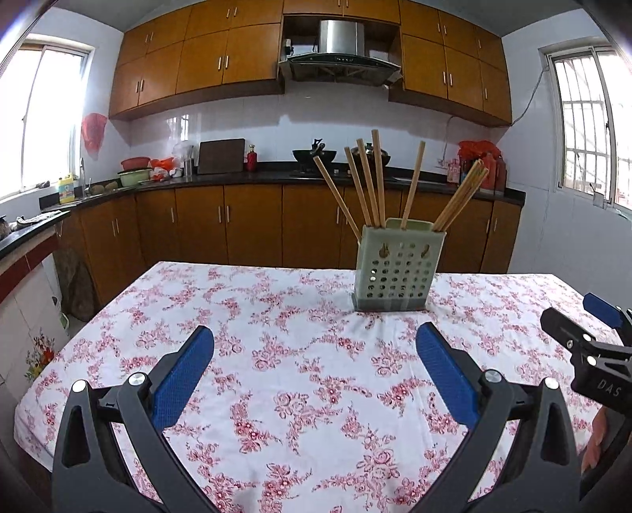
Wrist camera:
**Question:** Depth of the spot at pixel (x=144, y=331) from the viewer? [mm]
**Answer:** 285 mm

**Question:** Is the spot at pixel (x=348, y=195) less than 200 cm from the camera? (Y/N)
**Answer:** Y

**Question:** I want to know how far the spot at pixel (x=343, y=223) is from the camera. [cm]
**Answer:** 152.6 cm

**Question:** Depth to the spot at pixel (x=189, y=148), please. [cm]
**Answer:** 177.8 cm

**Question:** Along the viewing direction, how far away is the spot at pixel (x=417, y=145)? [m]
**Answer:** 1.844 m

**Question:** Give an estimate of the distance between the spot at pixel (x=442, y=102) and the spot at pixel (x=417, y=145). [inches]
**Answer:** 18.7 in

